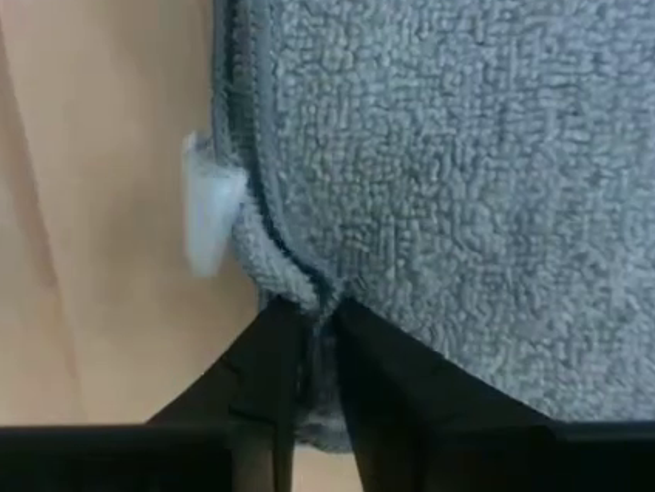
- The spot at pixel 346,327 is how far from the camera? Measure in m.
= 0.092
- Quick one: depth of the spot at pixel 544,33? Measure in m.
= 0.095
- What distance is the spot at pixel 27,88 from the camera at? Measure in m.
= 0.100
- Under 0.08 meters from the camera, the spot at pixel 164,392?
= no
- Where along the depth axis is the spot at pixel 352,10, counting from the camera? Measure in m.
= 0.092
- What's the range from the camera to the spot at pixel 637,358? Measure in m.
= 0.109
- Find the depth of the spot at pixel 533,64. Measure in m.
= 0.096
- Kindly provide the distance between the spot at pixel 352,10 and the spot at pixel 27,88. Measure in m.
= 0.070
